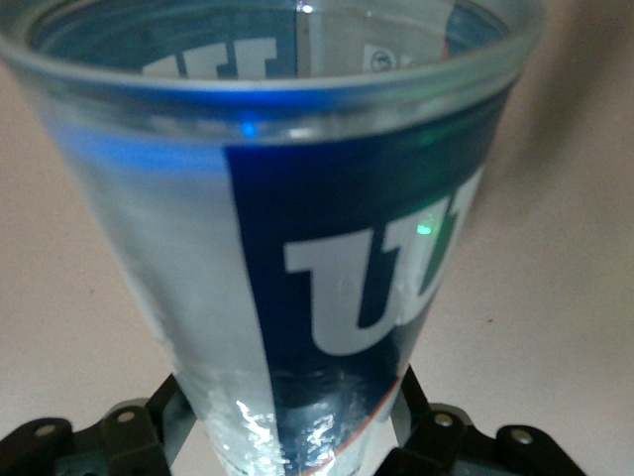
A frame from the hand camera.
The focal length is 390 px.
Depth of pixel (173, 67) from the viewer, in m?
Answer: 0.108
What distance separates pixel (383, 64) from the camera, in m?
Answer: 0.109
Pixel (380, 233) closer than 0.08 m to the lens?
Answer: No.
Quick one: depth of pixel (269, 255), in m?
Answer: 0.093
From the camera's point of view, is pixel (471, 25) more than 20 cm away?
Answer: No.
